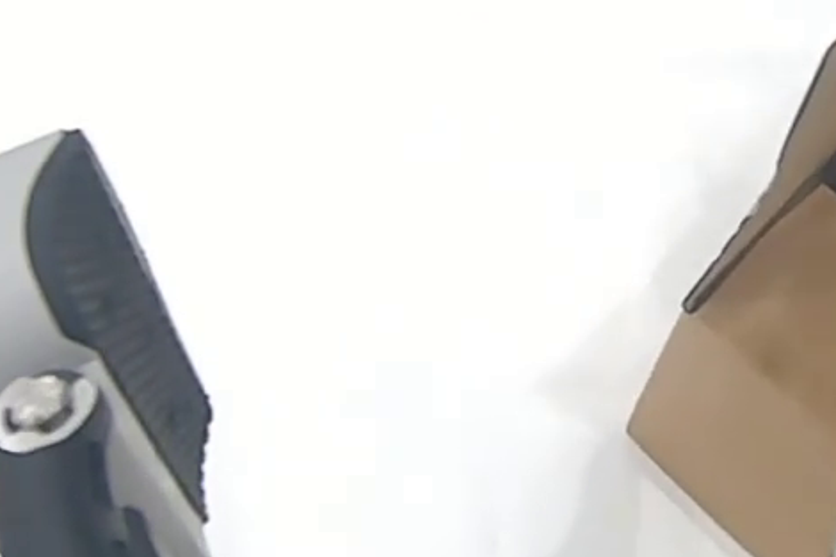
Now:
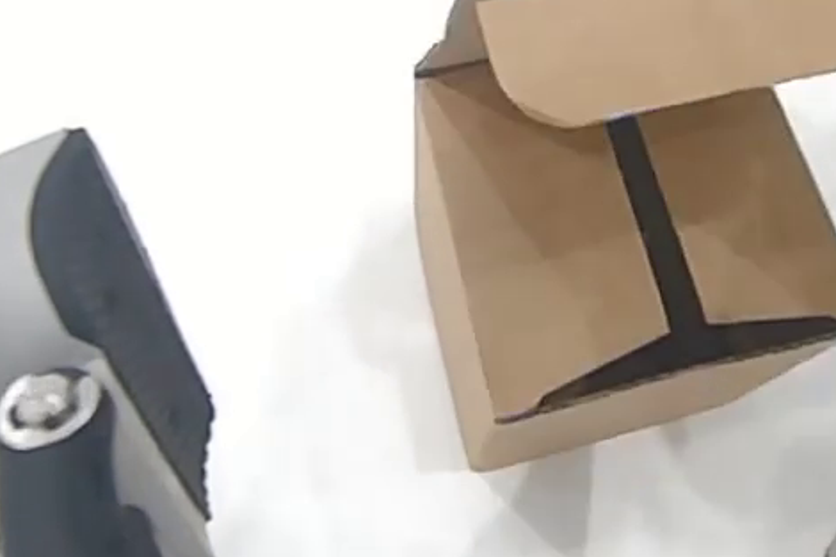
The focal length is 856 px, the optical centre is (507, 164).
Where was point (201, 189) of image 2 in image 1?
[402, 246]
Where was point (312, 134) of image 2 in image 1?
[513, 200]
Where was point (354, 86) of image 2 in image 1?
[556, 155]
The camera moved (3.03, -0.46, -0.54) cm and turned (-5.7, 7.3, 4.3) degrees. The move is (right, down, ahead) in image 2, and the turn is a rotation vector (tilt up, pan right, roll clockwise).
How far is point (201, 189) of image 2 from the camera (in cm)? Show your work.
Match in image 1: (402, 246)
Lens distortion: small
With the camera's turn undone = (402, 246) rotated by (5.7, -7.3, -4.3) degrees = (293, 173)
Disparity in x = 293 - 201 = 92 px
Pixels from centre = 293 - 507 = -214 px
Depth = (focal length * move right - pixels from centre * move ahead) / disparity = (856 * 3.03 - (-214) * (-0.54)) / 92 = (2593.68 - 115.56) / 92 = 2478.12 / 92 = 26.9 cm
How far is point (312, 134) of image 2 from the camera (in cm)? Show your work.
Match in image 1: (513, 200)
Lens distortion: small
With the camera's turn undone = (513, 200) rotated by (5.7, -7.3, -4.3) degrees = (403, 118)
Disparity in x = 403 - 312 = 91 px
Pixels from centre = 403 - 507 = -104 px
Depth = (focal length * move right - pixels from centre * move ahead) / disparity = (856 * 3.03 - (-104) * (-0.54)) / 91 = (2593.68 - 56.16) / 91 = 2537.52 / 91 = 27.9 cm
